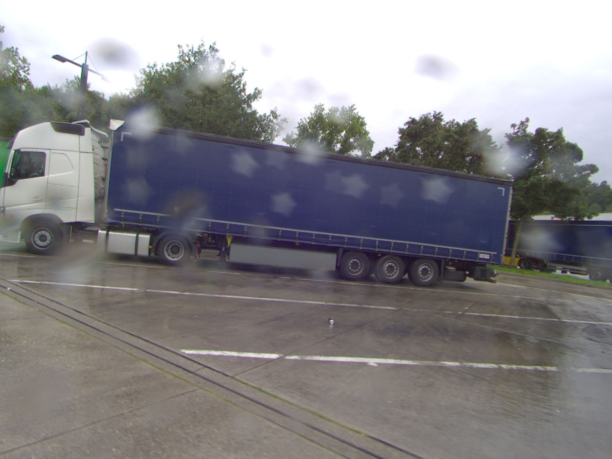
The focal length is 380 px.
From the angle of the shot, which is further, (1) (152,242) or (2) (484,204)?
(2) (484,204)

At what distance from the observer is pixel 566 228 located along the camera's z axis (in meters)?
28.2

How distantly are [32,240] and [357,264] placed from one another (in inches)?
389

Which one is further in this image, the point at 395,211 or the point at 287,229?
the point at 395,211

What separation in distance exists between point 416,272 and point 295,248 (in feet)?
14.1

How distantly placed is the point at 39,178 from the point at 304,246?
8.15m

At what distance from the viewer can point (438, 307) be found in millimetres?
9429

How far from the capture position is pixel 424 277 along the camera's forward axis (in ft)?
44.2

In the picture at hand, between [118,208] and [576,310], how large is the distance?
1391 cm

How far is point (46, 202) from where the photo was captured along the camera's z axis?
1053 cm

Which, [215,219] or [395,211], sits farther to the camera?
[395,211]

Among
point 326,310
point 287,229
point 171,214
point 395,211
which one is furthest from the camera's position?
point 395,211

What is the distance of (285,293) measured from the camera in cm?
893

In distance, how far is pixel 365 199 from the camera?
12682 millimetres

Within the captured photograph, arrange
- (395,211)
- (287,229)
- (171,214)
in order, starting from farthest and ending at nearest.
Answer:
(395,211)
(287,229)
(171,214)

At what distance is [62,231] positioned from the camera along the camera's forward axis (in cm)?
1058

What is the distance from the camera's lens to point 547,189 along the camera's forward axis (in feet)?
93.1

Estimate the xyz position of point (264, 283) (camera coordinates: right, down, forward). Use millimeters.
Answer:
(-1110, 1376, 9931)

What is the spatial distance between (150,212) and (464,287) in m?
11.4

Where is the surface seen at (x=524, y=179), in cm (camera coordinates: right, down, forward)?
(1506, -327, 2700)

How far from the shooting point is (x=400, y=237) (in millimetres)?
12946

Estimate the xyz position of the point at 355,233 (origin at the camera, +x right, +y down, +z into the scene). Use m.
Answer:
(1.65, 0.12, 12.65)

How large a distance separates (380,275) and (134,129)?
897cm
